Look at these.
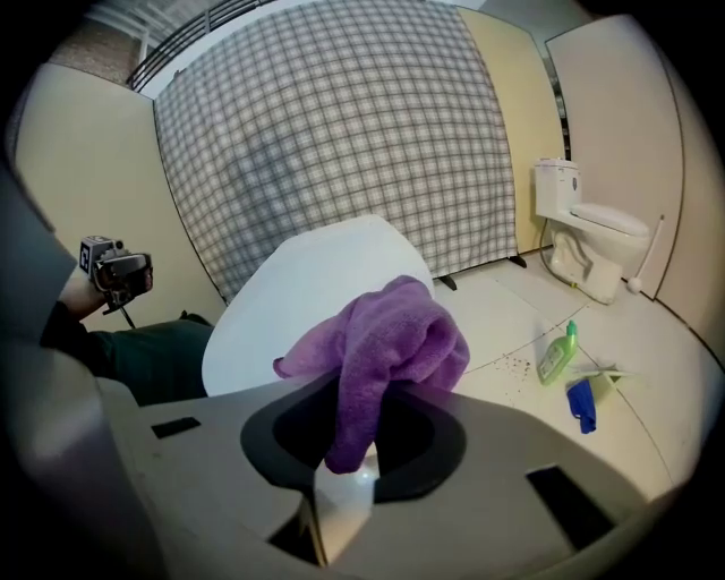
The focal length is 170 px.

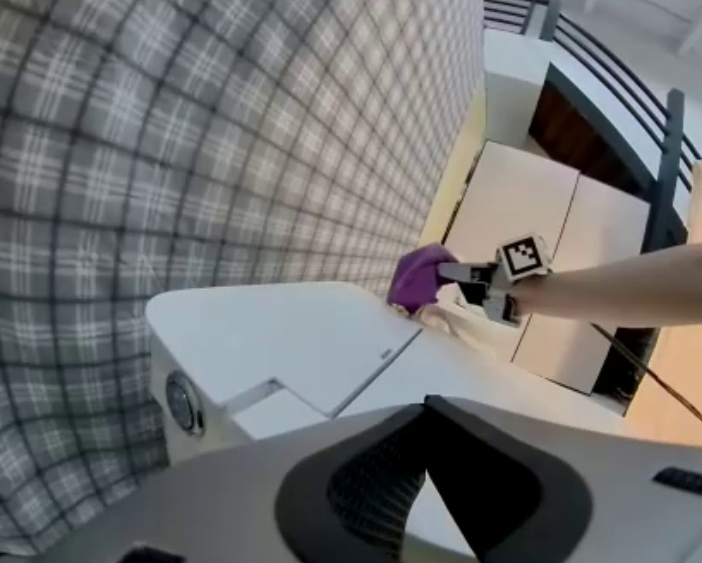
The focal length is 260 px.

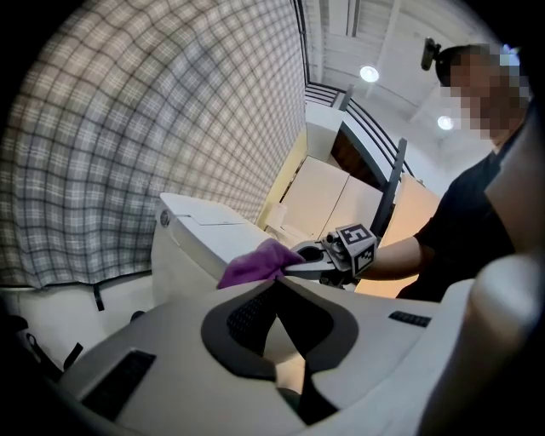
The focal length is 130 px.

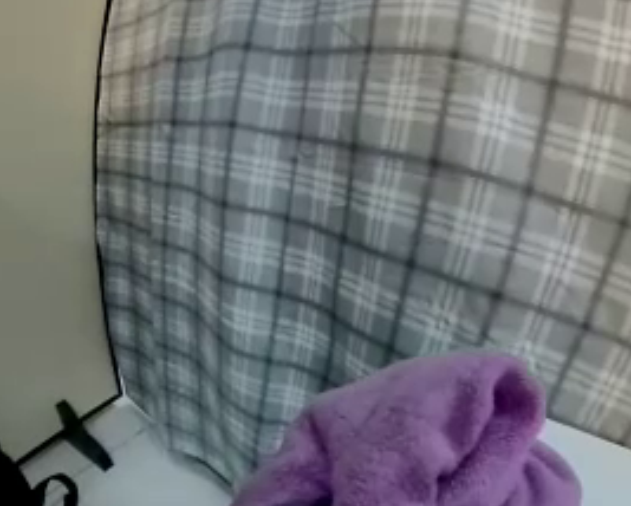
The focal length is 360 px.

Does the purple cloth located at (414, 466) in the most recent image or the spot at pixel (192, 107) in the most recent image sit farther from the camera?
spot at pixel (192, 107) in the most recent image
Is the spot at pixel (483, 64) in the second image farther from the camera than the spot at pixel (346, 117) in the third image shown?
No
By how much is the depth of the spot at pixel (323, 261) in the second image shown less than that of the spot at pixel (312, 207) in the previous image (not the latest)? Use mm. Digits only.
1497
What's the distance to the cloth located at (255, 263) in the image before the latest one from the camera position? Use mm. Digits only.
225
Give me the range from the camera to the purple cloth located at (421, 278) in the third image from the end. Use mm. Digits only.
463
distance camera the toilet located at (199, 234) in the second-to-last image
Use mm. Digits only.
276
